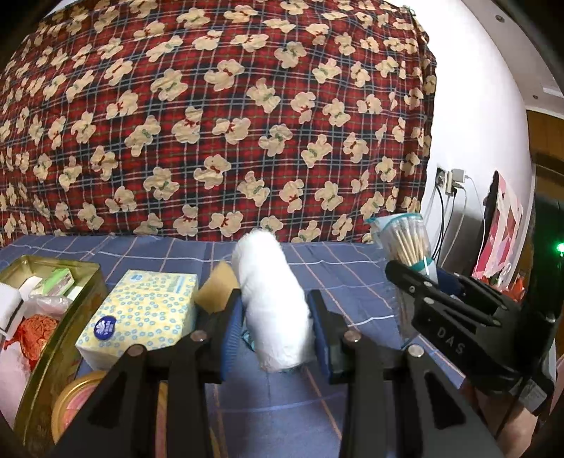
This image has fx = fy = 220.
Depth estimate for the red bear-print blanket at pixel (219, 123), please. (in cm) Answer: 36.8cm.
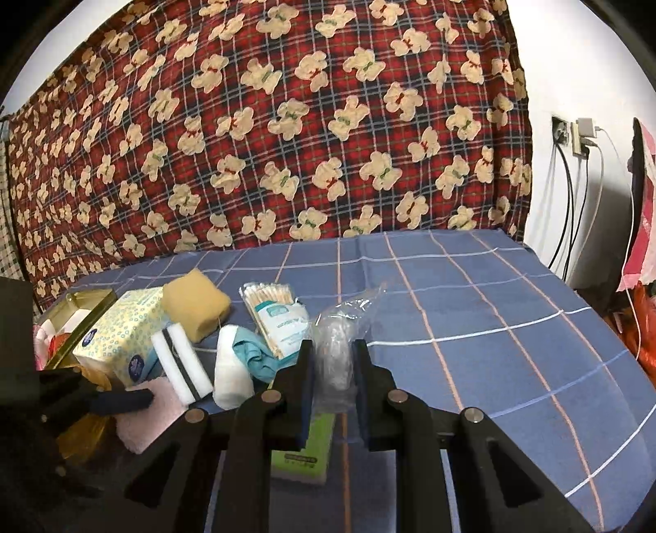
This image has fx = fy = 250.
Depth estimate for the spot at pixel (475, 225), please. (in cm) Answer: 46.1cm.
